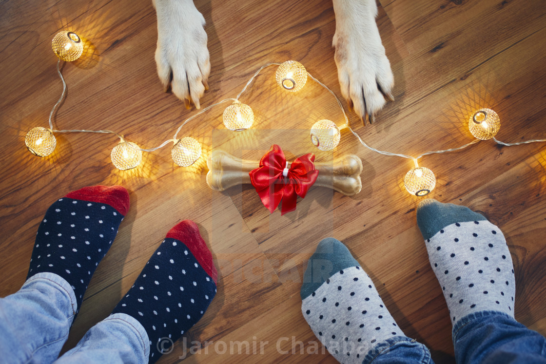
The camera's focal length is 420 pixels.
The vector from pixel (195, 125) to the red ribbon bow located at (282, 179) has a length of 16.1 cm.
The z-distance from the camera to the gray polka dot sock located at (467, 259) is 59.2 cm.
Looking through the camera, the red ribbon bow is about 56.1 cm away.
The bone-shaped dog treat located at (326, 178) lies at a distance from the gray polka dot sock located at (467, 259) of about 23.0 cm.
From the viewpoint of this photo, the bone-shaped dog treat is 57.7 cm away.
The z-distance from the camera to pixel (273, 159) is 56.0 cm.
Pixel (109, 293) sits 61.1 cm from the camera.
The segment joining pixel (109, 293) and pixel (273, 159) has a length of 30.9 cm.
